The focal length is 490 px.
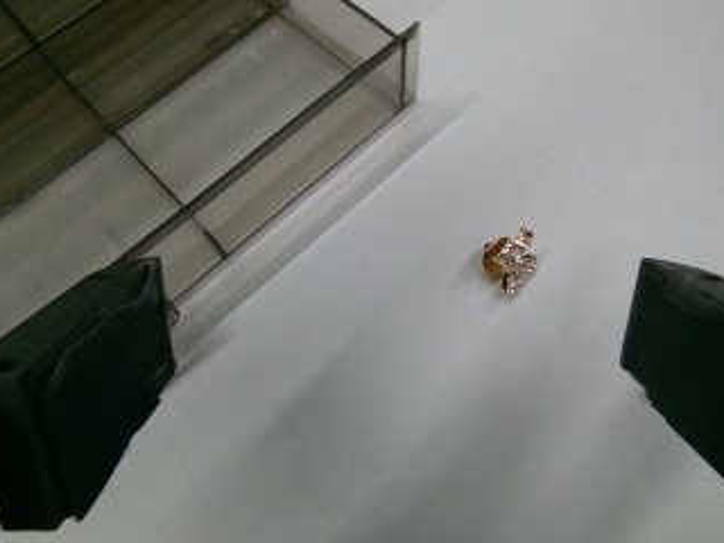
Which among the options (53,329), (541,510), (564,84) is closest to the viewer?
(53,329)

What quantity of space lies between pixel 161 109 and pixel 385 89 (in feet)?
0.262

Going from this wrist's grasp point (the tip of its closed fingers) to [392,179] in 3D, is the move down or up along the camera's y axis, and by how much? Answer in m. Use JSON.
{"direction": "up", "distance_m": 0.030}

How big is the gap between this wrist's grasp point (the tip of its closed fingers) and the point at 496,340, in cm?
3.3

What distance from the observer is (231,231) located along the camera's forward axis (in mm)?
134

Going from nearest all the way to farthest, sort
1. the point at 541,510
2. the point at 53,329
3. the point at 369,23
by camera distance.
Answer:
1. the point at 53,329
2. the point at 541,510
3. the point at 369,23

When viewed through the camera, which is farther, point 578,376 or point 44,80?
point 44,80

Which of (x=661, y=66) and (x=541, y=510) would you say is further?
(x=661, y=66)

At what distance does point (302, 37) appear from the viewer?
0.570 feet

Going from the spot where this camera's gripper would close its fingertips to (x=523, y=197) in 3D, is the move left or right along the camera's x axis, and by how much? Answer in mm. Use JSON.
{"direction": "right", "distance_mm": 37}

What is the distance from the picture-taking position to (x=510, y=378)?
12.3cm

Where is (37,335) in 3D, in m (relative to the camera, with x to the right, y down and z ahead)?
(-0.042, 0.008, 0.064)

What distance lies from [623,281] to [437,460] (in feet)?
0.224

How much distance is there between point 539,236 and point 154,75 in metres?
0.133

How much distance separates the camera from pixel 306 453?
4.76 inches

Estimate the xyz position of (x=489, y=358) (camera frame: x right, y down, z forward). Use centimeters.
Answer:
(3.3, 2.2, 12.6)

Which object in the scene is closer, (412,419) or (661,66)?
(412,419)

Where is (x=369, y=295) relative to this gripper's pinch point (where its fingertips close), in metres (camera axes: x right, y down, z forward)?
(-0.008, 0.004, 0.024)

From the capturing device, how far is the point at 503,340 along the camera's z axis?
127mm

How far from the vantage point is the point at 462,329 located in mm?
129

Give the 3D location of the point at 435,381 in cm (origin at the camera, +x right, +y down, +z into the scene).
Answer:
(1.9, 2.8, 12.5)

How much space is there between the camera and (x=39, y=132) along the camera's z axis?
160 mm

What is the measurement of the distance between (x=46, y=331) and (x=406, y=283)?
8.9 cm

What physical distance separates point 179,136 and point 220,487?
109mm

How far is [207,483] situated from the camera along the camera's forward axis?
120 mm

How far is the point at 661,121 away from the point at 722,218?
35 mm

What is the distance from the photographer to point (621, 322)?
0.414ft
